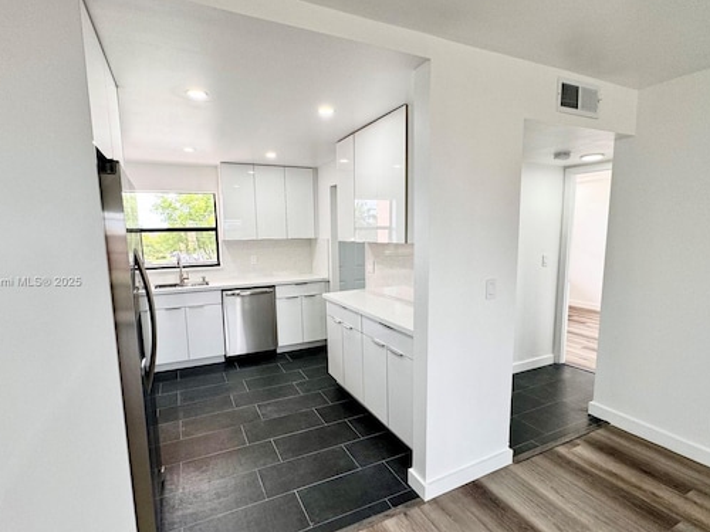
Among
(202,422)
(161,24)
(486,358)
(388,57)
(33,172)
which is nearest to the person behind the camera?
(33,172)

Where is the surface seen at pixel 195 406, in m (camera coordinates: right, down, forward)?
(-1.43, 1.27, 3.12)

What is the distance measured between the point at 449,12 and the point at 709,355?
102 inches

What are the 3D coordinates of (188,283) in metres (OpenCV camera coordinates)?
(-2.00, 0.22, 4.26)

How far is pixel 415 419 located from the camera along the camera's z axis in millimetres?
2083

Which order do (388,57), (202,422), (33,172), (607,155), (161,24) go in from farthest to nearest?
(607,155) → (202,422) → (388,57) → (161,24) → (33,172)

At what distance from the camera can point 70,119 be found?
4.01 feet

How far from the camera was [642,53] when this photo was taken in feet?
6.66

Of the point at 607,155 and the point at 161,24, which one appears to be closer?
the point at 161,24

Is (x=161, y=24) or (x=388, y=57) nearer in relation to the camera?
(x=161, y=24)

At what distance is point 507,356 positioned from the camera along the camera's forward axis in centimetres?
225

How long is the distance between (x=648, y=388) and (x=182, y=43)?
3615mm

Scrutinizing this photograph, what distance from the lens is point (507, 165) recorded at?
210cm

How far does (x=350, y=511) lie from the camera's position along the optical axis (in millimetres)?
1906

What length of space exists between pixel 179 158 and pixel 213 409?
2.79m

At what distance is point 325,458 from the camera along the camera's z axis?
7.74ft

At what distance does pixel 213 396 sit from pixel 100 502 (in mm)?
2082

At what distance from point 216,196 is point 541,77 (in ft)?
12.6

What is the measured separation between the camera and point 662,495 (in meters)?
2.01

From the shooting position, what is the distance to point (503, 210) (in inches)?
83.6

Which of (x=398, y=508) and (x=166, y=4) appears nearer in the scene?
(x=166, y=4)

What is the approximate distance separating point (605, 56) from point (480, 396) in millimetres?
2082

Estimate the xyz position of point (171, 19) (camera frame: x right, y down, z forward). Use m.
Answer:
(-0.74, -0.98, 1.47)
